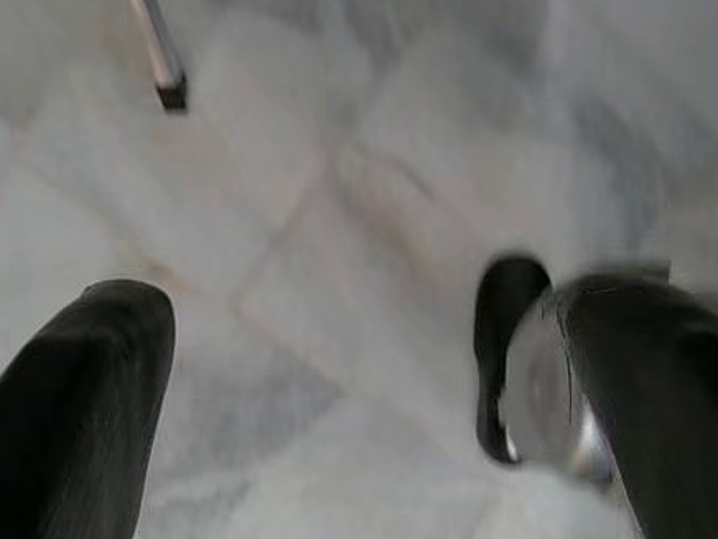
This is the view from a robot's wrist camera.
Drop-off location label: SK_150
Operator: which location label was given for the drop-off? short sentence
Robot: The drop-off label is SK_150.
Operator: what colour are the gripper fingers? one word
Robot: Black
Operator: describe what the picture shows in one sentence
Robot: A blurry downward view of a pale marble-look floor with two dark gripper fingers, a shiny silver item with a black handle-like part by the right one, and a thin metal leg with a black tip at the top left.
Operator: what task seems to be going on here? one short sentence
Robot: The gripper seems to be picking up or setting down a shiny silver item with a black handle-like part.
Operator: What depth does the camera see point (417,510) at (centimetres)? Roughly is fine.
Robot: The camera is 64 centimeters from point (417,510).
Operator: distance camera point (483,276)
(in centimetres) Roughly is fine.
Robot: Close to 62 centimeters.
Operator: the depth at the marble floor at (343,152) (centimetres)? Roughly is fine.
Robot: Somewhere near 62 centimeters.
